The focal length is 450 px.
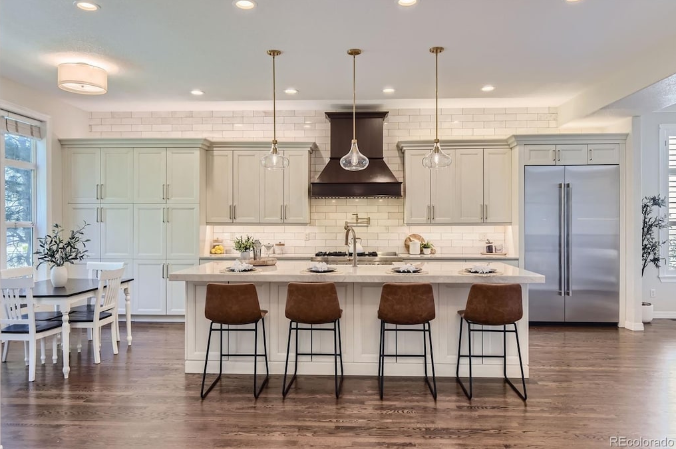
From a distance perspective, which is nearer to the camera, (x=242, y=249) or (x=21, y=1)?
(x=21, y=1)

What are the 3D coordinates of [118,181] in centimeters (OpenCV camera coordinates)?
(-297, -58, 602)

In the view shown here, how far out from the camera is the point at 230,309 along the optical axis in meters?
3.49

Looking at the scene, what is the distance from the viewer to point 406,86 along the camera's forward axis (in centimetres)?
531

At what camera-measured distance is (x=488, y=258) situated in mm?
5797

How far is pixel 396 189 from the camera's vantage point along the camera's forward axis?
19.7ft

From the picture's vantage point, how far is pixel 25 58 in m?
4.40

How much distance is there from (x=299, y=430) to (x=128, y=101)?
5.16 metres

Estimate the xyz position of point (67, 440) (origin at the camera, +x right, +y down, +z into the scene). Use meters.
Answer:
(-1.70, 1.35, 2.80)

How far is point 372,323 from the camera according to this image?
3.90 metres

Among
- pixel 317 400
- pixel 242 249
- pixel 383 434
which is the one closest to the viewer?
pixel 383 434

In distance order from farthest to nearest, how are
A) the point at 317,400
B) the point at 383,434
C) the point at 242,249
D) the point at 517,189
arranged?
the point at 517,189 → the point at 242,249 → the point at 317,400 → the point at 383,434

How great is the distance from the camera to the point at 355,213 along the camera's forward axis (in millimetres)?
6508

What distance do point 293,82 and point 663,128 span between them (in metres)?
5.20

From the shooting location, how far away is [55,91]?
5.58 m

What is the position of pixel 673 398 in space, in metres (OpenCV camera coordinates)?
(2.58, 1.34, 3.43)

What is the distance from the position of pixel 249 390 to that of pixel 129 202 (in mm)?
3592

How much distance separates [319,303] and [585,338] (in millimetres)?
3526

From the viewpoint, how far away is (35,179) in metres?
5.68

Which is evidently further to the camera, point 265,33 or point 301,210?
point 301,210

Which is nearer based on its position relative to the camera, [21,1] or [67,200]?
[21,1]

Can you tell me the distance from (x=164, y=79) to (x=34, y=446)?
380cm

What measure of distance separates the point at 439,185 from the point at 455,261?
1.06m
